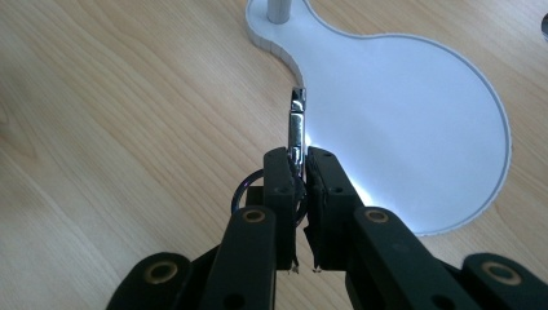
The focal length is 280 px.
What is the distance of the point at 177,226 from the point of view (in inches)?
8.56

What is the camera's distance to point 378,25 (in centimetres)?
26.0

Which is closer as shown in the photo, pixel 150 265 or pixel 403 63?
pixel 150 265

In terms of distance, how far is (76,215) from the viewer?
0.716 feet

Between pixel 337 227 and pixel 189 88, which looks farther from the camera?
pixel 189 88

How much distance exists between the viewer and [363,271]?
0.220 ft

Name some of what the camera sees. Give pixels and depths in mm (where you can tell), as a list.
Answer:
- small metal clip (296, 127): 99 mm
- dark ring (242, 190)

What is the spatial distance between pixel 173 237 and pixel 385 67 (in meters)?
0.22

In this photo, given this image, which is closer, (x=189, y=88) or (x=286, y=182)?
(x=286, y=182)

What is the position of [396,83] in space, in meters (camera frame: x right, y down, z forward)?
(0.103, -0.060, 0.235)

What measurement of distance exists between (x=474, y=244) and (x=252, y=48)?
9.65 inches

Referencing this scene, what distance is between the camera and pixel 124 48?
0.25m

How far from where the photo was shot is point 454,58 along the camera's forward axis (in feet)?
0.79

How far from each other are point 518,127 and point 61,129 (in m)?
0.39

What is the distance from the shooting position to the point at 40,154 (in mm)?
228

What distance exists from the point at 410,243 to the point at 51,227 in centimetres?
25.8

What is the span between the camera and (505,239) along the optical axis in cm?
22.1

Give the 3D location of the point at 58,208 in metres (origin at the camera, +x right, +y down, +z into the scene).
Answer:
(-0.169, 0.043, 0.219)
